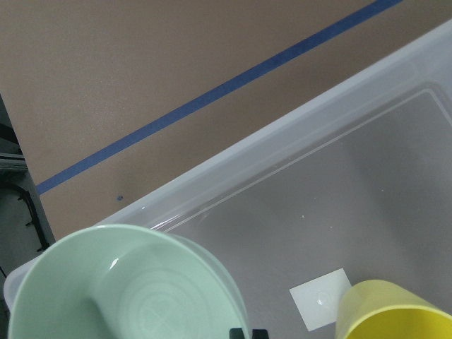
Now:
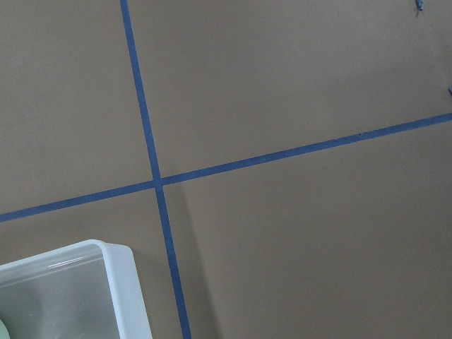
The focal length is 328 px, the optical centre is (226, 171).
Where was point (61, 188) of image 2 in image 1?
[286, 27]
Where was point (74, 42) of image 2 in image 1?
out of view
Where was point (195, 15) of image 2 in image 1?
out of view
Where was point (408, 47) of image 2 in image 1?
out of view
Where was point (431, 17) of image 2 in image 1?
out of view
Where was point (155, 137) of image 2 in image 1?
out of view
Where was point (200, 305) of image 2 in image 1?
out of view
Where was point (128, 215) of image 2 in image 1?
[412, 34]
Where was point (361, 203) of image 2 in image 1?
out of view
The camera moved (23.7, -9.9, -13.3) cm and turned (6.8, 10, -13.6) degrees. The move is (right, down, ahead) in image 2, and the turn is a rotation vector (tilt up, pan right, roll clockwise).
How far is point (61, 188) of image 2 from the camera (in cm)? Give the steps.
Match in image 1: (286, 27)
Lens distortion: small
With the camera's turn undone = (286, 27) rotated by (-6.8, -10, 13.6) degrees = (253, 84)
Disparity in x = 253 − 61 = 192 px
Pixels from centre = 253 − 226 = 27 px
Depth = (focal length × move right − pixels from centre × move ahead) / disparity = (328 × 23.7 − 27 × (-13.3)) / 192 = (7773.6 − (-359.1)) / 192 = 8132.7 / 192 = 42.4 cm
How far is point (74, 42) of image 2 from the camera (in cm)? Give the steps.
Match in image 1: out of view, so can't triangulate
Depth ≈ 46.0 cm
